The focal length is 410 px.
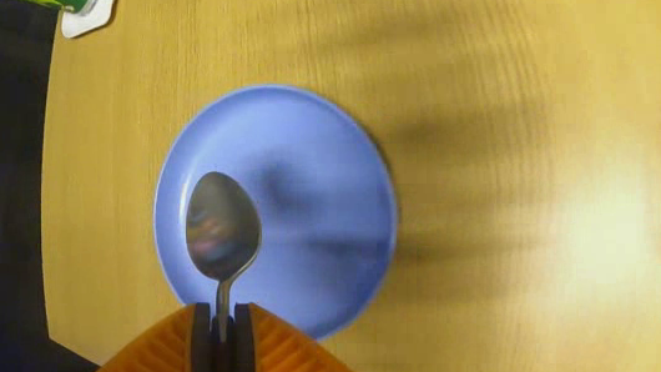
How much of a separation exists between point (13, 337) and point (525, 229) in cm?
104.5

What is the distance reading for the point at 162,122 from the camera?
0.36m

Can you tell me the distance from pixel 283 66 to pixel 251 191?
11.5 centimetres

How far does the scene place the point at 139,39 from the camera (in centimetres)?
38.9

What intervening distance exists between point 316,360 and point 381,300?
170 millimetres

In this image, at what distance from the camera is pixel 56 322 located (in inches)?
18.03

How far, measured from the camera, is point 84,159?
42.4cm

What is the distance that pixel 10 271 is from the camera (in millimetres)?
704

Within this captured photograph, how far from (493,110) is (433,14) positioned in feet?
0.28

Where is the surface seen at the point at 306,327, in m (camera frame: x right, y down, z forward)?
(-0.012, 0.115, 0.275)

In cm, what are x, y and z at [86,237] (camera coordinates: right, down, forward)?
(-28.3, 7.8, 42.0)

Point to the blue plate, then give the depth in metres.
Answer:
(336, 184), 0.273 metres

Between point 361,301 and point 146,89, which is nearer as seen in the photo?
point 361,301

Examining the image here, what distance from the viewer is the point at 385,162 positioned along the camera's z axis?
27.1 centimetres

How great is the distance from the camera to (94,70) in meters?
0.42

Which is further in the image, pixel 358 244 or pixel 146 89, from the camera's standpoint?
pixel 146 89

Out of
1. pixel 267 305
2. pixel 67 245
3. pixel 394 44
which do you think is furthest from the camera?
pixel 67 245

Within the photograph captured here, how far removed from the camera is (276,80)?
31.0 cm
